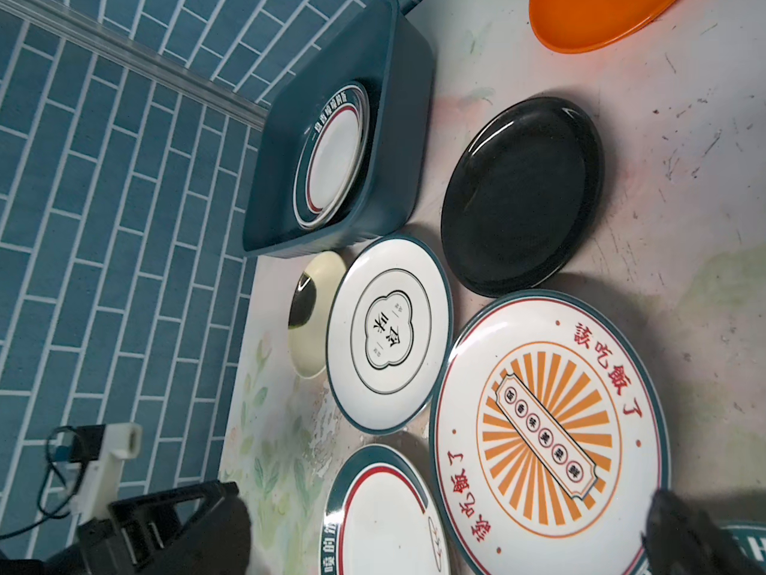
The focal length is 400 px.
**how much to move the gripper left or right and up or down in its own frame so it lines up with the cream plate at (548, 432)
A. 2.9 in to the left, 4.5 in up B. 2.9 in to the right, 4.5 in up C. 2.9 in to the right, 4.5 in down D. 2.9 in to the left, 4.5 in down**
C

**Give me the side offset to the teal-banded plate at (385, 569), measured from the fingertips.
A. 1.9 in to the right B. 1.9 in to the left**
B

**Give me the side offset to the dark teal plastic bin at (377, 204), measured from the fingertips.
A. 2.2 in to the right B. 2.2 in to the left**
B

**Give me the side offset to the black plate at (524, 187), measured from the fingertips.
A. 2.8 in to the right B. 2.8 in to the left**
A

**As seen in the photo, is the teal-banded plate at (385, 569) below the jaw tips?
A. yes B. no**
A

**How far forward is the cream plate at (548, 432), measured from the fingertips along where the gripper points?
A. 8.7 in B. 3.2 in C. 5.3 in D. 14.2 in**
C

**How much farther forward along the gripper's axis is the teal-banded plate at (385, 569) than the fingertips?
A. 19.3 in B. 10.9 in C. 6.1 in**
C

